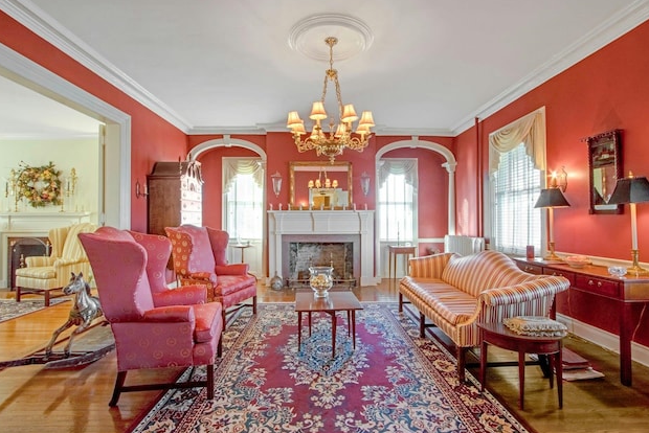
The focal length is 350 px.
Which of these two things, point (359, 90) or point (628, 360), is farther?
point (359, 90)

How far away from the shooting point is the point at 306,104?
211 inches

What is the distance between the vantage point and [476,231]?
6.03m

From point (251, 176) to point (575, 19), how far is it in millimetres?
6108

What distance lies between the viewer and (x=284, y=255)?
21.3 ft

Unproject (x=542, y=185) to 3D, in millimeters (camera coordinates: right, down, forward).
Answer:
(2681, -380, 4238)

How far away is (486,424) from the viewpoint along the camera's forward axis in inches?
83.6

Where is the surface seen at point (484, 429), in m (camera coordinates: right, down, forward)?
(0.95, 1.27, 2.07)

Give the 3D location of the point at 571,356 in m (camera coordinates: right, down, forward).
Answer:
(2.09, 1.18, 2.92)

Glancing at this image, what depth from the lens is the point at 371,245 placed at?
6.57 metres

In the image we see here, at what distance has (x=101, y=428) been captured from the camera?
211 centimetres

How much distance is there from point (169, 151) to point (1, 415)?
444 centimetres

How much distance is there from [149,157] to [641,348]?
613 cm

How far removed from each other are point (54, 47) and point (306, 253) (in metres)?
4.70

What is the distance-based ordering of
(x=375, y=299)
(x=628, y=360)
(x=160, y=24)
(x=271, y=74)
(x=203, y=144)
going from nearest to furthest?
1. (x=628, y=360)
2. (x=160, y=24)
3. (x=271, y=74)
4. (x=375, y=299)
5. (x=203, y=144)

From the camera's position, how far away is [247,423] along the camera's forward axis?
7.09ft

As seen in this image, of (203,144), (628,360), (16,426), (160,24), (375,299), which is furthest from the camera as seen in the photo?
(203,144)

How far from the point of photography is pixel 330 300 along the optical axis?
3488 mm

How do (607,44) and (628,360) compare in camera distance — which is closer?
(628,360)

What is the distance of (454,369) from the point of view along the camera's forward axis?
2.89 metres

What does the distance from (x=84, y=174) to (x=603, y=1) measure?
8041mm

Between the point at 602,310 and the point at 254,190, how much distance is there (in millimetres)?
6313

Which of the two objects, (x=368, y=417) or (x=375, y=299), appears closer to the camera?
(x=368, y=417)
